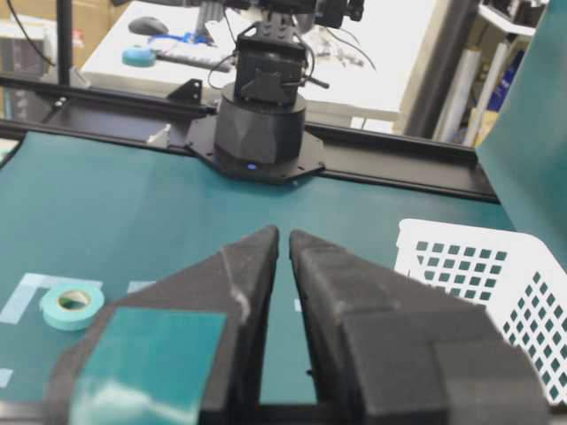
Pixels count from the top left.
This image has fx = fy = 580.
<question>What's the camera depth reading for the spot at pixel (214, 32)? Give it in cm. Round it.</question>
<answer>About 149 cm from the camera.</answer>
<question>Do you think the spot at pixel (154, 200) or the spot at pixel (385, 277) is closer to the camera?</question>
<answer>The nearer one is the spot at pixel (385, 277).</answer>
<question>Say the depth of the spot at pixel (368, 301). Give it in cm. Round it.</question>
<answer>Depth: 9 cm.</answer>
